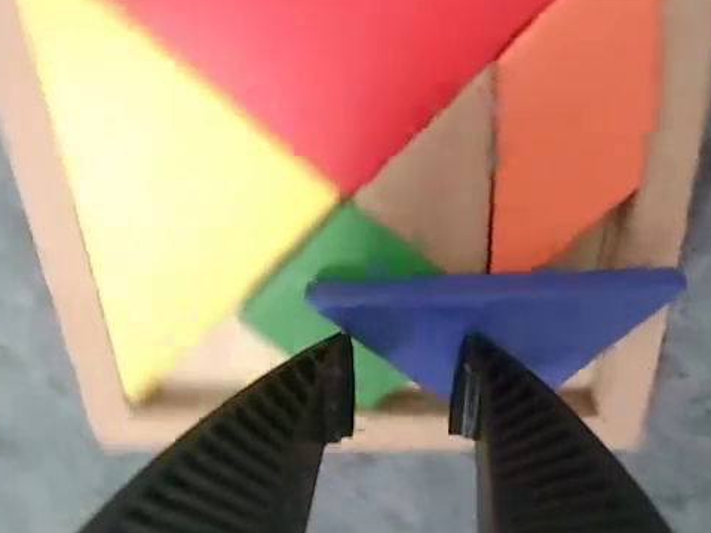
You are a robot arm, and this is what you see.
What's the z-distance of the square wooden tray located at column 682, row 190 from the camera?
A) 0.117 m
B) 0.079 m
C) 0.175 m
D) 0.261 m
A) 0.117 m
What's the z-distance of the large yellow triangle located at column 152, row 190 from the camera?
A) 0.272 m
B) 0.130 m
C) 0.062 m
B) 0.130 m
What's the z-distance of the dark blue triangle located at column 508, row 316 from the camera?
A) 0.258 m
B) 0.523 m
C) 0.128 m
C) 0.128 m
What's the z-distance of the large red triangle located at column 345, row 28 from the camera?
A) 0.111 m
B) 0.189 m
A) 0.111 m
